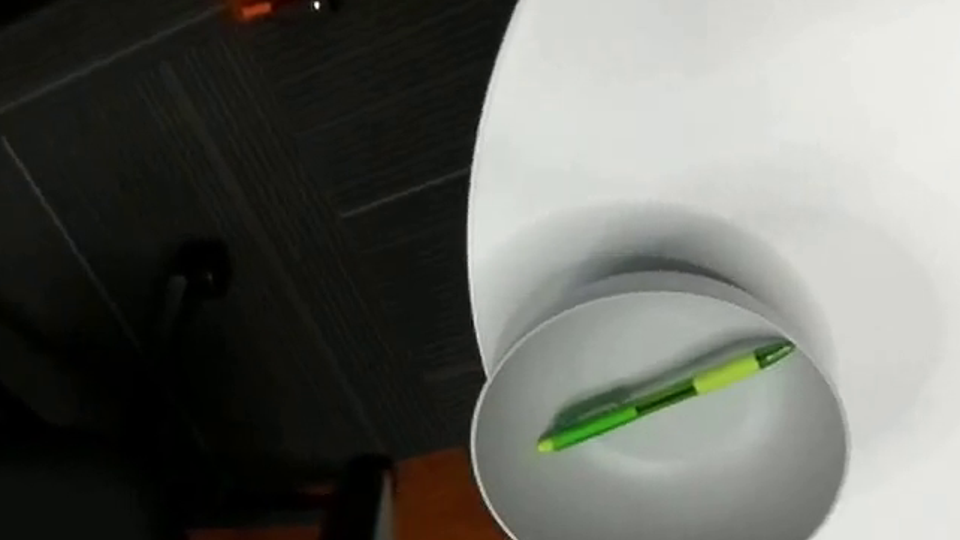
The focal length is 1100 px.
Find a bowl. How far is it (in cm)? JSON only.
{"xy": [679, 539], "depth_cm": 54.3}
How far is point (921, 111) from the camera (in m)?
0.465
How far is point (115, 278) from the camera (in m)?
1.449
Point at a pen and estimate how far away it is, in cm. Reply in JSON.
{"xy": [663, 398], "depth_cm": 52.9}
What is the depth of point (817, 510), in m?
0.492
